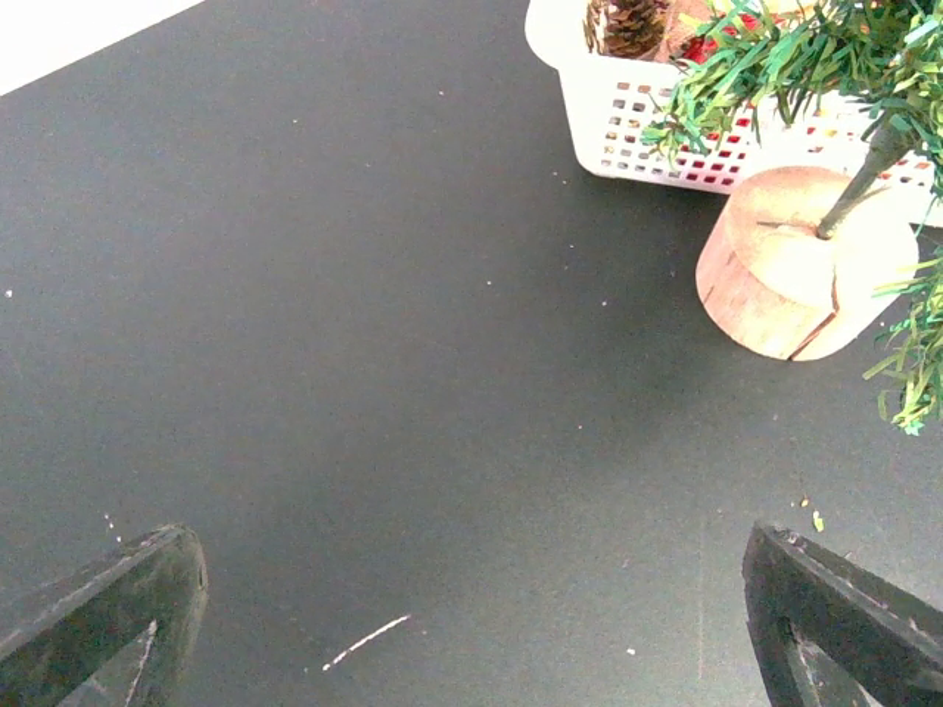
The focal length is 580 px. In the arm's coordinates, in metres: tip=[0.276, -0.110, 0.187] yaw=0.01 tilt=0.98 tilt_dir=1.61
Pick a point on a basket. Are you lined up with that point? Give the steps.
Basket: at (613, 96)
Spot straight below the gripper: (491, 641)
Error right in the picture: about 0.067 m
Error up in the picture: about 0.255 m
Picture right, in the arm's axes = (cos(yaw), sin(yaw)) = (cos(0.01), sin(0.01)) = (1.000, 0.010)
Picture up, in the arm's axes = (-sin(yaw), cos(yaw)) = (-0.010, 1.000)
Move = error right * picture right + error up * picture up = 0.067 * (1.000, 0.010) + 0.255 * (-0.010, 1.000) = (0.064, 0.256) m
Goal = tip + move = (0.276, -0.110) + (0.064, 0.256) = (0.340, 0.146) m
Distance to move = sqrt(0.064^2 + 0.256^2) = 0.264 m
Lined up (within 0.02 m)? 0.264 >= 0.02, so no
